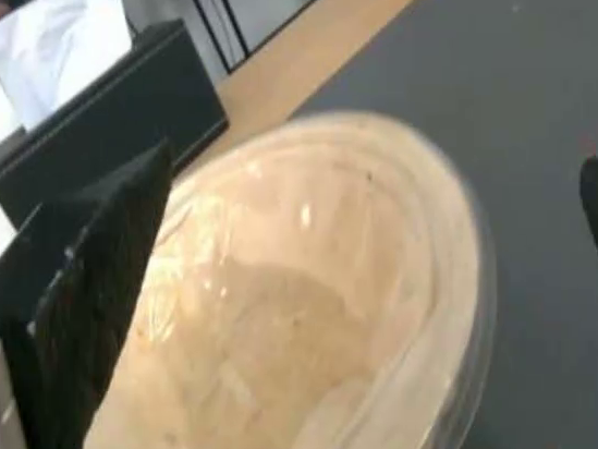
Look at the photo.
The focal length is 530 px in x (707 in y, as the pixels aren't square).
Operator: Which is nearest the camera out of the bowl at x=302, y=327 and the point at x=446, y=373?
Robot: the point at x=446, y=373
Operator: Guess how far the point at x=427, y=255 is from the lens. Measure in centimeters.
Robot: 14.9cm
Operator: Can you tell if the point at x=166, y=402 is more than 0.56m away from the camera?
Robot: no
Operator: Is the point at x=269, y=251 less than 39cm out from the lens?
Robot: yes
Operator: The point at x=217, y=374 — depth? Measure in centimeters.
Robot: 22.8cm
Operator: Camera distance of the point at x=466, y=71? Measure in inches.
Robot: 13.7in
